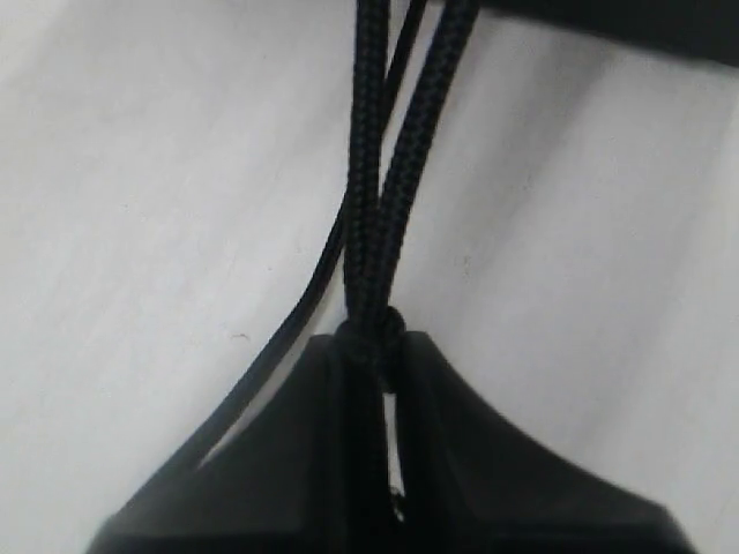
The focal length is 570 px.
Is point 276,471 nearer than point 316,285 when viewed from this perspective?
Yes

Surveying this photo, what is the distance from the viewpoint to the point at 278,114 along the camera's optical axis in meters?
0.25

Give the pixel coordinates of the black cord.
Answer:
[404, 174]

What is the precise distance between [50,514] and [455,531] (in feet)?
0.75

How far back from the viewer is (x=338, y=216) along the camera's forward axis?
0.24m

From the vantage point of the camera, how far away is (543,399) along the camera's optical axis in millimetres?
233

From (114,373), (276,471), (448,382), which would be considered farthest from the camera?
(114,373)

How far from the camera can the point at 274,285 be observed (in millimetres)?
238

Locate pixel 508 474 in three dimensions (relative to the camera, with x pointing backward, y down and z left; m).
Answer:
(-0.065, 0.025, -0.016)

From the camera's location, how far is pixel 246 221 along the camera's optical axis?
241 millimetres

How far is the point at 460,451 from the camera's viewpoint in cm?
7.1

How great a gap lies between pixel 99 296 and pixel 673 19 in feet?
0.84

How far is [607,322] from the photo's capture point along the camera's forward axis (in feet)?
0.78

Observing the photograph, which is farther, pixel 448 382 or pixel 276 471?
pixel 448 382

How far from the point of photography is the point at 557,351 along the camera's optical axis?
0.24m

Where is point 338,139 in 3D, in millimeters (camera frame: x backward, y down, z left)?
(-248, -49, 13)

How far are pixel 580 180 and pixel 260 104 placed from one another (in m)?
0.14

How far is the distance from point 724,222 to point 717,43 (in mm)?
74
